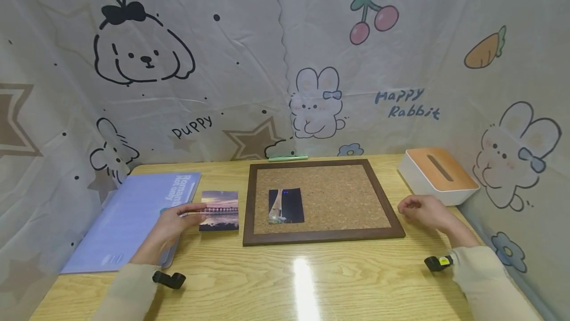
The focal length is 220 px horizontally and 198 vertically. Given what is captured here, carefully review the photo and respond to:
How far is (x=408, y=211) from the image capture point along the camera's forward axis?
20.65 inches

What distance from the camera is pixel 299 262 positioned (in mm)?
506

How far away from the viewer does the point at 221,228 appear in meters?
0.528

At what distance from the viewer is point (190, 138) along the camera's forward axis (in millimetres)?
703

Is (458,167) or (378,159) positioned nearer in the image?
(458,167)

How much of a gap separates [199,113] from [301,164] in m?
0.367

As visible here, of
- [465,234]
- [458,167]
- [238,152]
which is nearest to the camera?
[465,234]

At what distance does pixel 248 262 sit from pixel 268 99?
468mm

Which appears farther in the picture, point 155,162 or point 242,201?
point 155,162

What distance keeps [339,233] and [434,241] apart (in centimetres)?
22.7

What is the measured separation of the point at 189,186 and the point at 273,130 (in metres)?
0.324

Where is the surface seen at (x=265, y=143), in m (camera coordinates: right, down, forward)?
(-0.067, -0.064, 0.730)

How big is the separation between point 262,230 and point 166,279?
0.223 meters

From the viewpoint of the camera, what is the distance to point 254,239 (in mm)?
537

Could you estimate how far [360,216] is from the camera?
583 millimetres

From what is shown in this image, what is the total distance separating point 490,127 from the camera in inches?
18.75

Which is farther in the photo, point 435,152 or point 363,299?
point 435,152

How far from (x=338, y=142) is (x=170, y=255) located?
0.593 metres

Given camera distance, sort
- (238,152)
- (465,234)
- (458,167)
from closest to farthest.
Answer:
(465,234) → (458,167) → (238,152)

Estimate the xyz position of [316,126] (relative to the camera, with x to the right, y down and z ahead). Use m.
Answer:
(0.097, -0.122, 0.688)

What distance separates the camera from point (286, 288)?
0.466 meters

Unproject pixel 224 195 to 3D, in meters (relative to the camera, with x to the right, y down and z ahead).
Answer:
(-0.164, 0.104, 0.592)

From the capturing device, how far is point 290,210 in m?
0.598
